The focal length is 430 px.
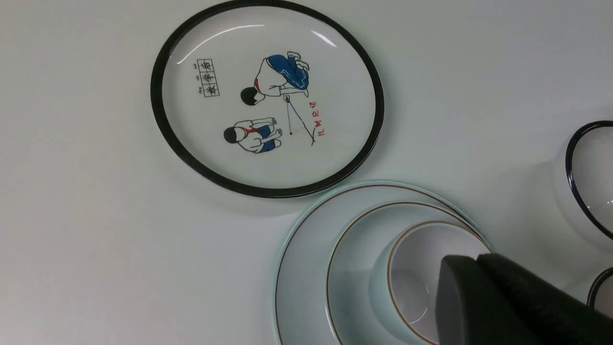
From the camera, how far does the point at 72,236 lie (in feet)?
1.02

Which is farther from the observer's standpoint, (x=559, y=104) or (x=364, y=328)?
(x=559, y=104)

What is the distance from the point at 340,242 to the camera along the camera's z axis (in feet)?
1.07

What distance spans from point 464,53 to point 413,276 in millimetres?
249

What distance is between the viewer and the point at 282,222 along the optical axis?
34.3 centimetres

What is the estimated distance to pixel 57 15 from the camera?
0.38 metres

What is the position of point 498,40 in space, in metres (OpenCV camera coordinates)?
(0.205, -0.148, 0.467)

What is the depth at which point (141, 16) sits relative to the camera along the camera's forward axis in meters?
0.40

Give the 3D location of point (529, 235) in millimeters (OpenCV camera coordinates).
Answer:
(192, 50, 376)

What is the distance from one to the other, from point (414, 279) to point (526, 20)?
33.8cm

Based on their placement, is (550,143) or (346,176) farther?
(550,143)

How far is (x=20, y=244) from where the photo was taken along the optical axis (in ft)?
1.00

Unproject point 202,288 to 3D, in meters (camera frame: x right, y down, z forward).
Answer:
(-0.075, 0.079, 0.313)

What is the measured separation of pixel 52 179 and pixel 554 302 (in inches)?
13.31

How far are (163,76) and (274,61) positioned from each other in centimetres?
9.9

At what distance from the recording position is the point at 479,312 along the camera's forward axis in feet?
0.29

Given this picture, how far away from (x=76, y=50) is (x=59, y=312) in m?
0.22

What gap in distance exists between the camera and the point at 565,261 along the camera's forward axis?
37.2cm

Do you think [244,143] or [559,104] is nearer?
[244,143]

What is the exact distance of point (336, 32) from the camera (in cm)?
41.2

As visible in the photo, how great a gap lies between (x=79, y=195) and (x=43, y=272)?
59mm

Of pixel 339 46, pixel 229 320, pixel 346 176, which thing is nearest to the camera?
pixel 229 320

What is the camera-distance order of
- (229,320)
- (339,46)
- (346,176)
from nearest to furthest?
(229,320), (346,176), (339,46)
